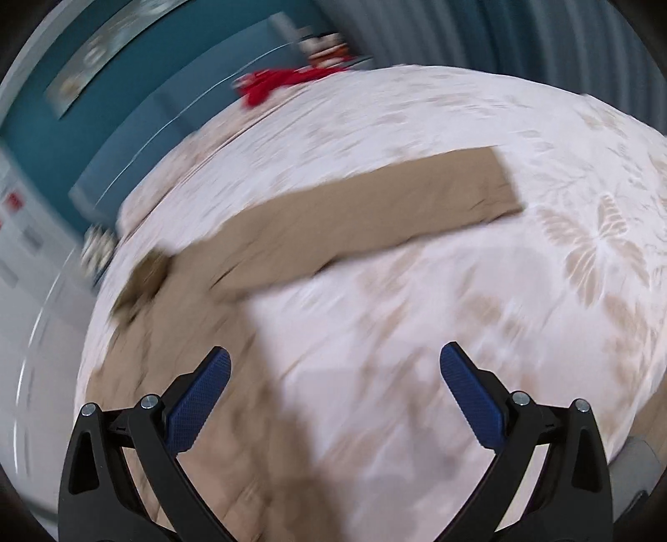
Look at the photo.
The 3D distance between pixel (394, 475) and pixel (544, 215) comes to 24.9 centimeters.
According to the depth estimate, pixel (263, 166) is 55.7 centimeters from the camera.
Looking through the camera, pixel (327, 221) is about 28.7 centimeters away.
